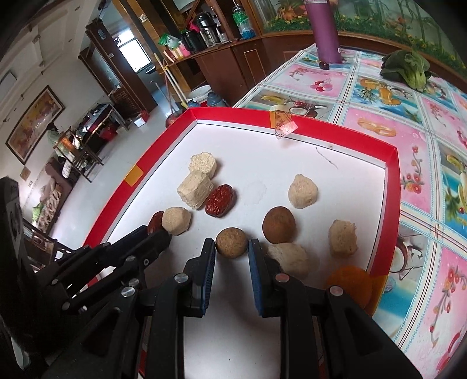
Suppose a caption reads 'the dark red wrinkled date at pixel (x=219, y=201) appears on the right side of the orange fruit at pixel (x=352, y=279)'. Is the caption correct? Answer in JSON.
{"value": "no"}

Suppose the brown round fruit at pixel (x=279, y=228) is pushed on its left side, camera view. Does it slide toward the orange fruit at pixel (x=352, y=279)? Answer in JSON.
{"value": "yes"}

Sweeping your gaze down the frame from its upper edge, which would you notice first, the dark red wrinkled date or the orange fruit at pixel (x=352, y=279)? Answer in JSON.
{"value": "the dark red wrinkled date"}

